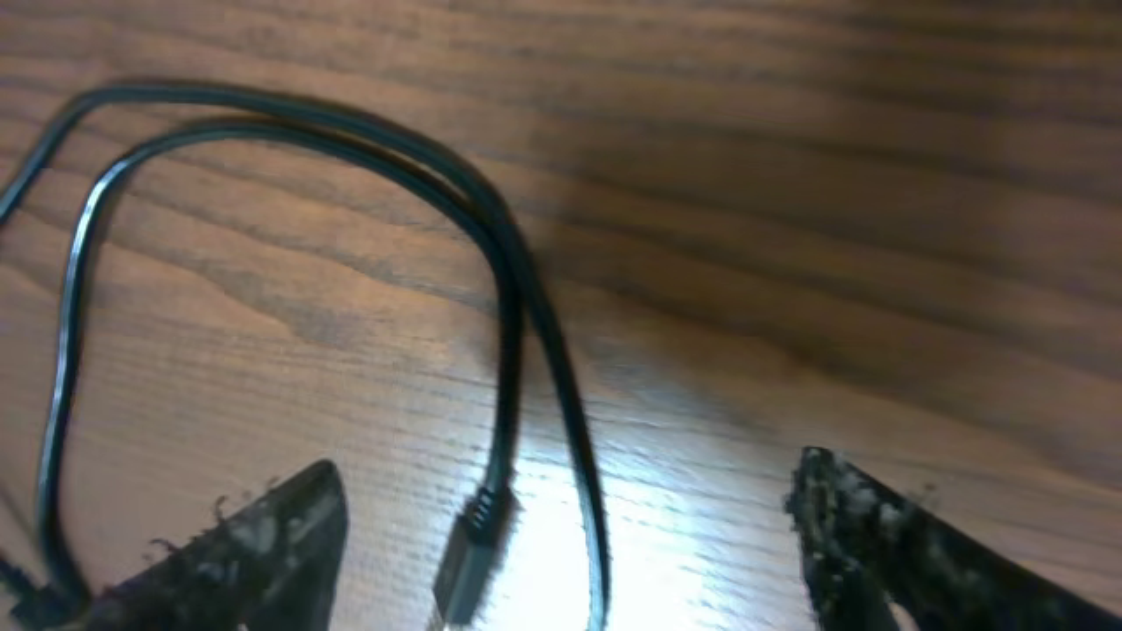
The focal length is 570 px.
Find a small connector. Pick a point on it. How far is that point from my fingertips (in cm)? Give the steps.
Where the fingertips would meet: pixel (554, 521), depth ~ 9.5 cm
Small connector: pixel (468, 560), depth ~ 13.8 cm
Forward = object depth - fingertip depth = 13.8 - 9.5 = 4.3 cm
Right of the fingertips ~ -2.1 cm
Down from the fingertips ~ 2.5 cm
Straight-line distance = sqrt(forward**2 + right**2 + down**2) = sqrt(4.3**2 + (-2.1)**2 + 2.5**2) = 5.4 cm
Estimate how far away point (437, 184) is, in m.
0.139
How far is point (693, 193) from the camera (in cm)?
12.6
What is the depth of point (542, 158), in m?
0.133
